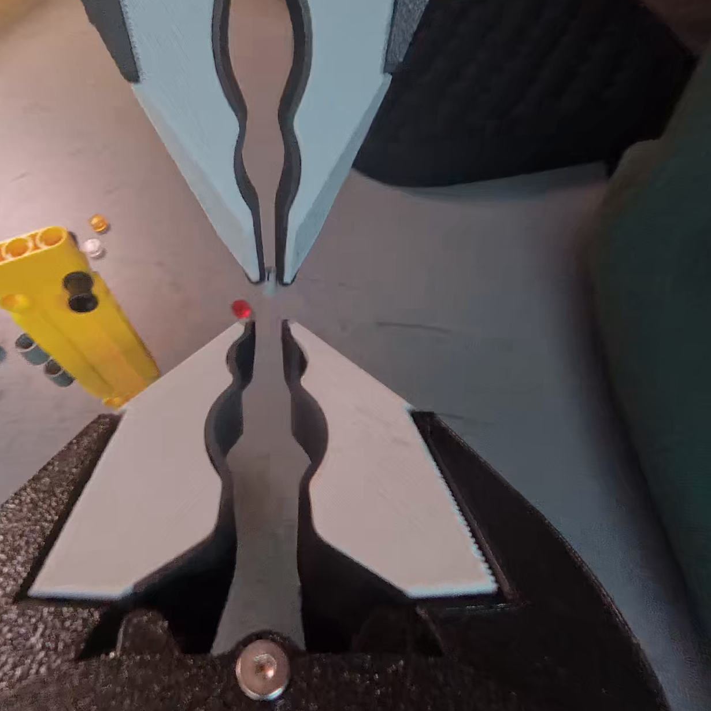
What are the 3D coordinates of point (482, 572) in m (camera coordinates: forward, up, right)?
(0.069, -0.031, 0.017)

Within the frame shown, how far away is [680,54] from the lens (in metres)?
0.262

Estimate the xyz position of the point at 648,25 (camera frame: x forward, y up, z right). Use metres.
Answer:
(0.273, 0.166, 0.143)

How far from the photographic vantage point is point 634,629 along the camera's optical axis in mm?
156

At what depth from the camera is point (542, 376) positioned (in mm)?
195

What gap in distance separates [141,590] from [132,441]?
32 mm

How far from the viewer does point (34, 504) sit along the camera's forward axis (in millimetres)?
67

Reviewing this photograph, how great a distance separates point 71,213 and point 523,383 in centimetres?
22.1

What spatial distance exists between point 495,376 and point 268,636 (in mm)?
125

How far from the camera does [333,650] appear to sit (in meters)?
0.142

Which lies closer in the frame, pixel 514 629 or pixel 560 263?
pixel 514 629

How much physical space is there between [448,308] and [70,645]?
0.588 feet

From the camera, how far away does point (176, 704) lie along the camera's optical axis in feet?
0.147

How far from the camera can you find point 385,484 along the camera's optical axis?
82 mm

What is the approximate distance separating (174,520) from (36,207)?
221mm

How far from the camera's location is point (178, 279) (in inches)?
7.94

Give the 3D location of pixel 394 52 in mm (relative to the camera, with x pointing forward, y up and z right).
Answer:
(116, 71, 8)

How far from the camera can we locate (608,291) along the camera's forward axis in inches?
7.51

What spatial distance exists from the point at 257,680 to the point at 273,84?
0.963 feet
